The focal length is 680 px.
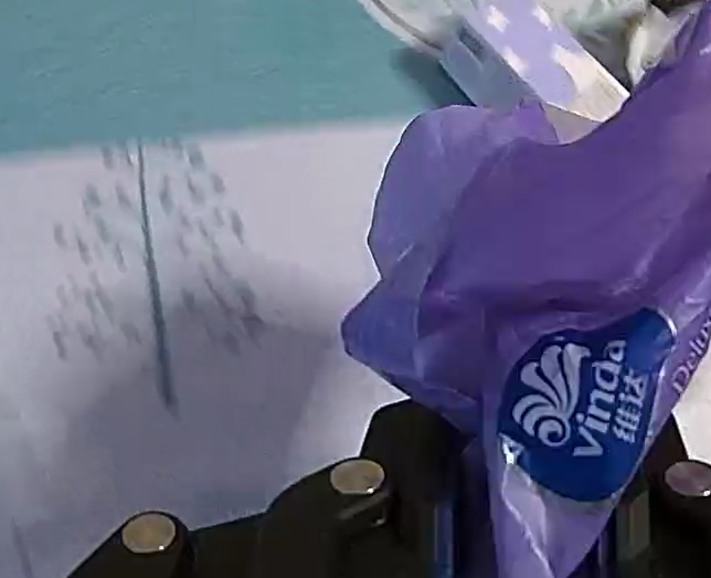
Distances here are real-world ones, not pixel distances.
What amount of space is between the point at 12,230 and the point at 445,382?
0.23m

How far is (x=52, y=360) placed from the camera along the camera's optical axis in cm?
23.9

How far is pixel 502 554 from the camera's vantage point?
7.4 centimetres

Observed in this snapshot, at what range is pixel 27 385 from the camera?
236 mm

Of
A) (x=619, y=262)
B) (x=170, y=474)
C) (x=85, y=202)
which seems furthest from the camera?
(x=85, y=202)

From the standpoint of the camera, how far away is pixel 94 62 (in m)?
0.28

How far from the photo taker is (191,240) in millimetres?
256

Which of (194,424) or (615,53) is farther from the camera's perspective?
(615,53)

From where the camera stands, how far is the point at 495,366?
7.7 cm

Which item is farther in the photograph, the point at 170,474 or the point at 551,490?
the point at 170,474

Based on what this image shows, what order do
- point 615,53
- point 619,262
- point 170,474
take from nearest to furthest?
point 619,262 < point 170,474 < point 615,53

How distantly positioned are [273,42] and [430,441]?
236 mm

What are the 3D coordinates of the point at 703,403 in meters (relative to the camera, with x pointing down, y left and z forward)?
(0.049, -0.134, 0.242)

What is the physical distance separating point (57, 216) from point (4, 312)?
0.04 meters

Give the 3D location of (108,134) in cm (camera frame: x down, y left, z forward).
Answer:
(-5.9, 10.5, 26.8)

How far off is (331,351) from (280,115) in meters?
0.10

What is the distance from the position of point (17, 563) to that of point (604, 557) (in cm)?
22.4

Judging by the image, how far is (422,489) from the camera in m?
0.08

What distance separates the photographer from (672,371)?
71mm

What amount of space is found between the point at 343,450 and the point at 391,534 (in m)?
0.16

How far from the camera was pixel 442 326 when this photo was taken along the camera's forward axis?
85 mm

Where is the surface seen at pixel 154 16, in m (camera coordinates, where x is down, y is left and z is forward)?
(-0.119, 0.097, 0.287)

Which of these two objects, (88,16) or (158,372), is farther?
(88,16)
